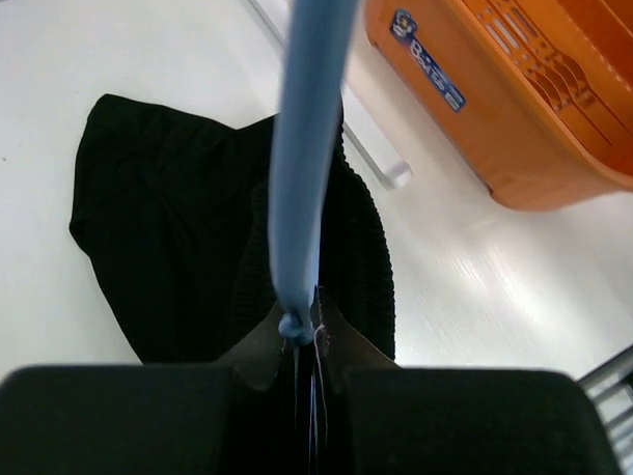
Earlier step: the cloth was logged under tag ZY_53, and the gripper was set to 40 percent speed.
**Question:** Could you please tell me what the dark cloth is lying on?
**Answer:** A white surface

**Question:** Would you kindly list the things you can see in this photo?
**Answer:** A black cloth, an orange plastic basket, a white bar, a blue strip, part of a metal rack and the dark gripper jaws are in view.

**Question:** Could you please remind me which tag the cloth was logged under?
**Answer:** ZY_53

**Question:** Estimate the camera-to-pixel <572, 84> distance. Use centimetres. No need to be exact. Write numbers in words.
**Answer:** Fifty centimetres

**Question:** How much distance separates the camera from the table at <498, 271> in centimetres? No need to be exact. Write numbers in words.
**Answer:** Forty-seven centimetres

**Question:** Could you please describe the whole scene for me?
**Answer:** The camera looks down past dark gripper jaws and a blurry blue strip at a white surface. A crumpled black cloth lies near the middle, with an orange slotted basket at the upper right. A white bar lies between them, and part of a metal rack shows at the lower right.

